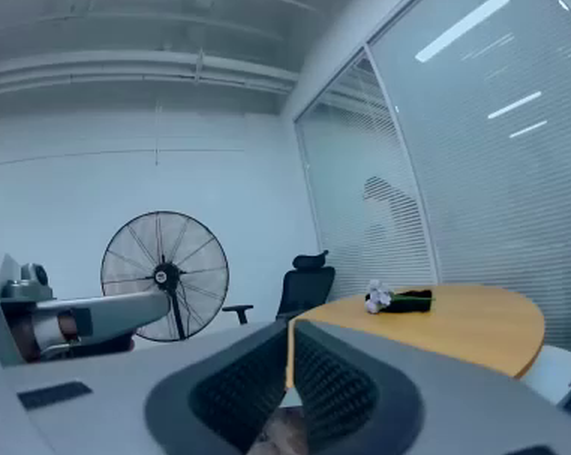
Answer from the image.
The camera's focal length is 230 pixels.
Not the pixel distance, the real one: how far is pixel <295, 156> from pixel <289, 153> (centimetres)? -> about 11.3 cm
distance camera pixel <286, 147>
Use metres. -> about 2.351 m
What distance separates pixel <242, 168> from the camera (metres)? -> about 2.127 m
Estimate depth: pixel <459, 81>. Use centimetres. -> about 80.8 cm
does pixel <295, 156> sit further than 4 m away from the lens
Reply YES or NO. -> NO
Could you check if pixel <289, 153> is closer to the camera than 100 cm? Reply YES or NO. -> NO
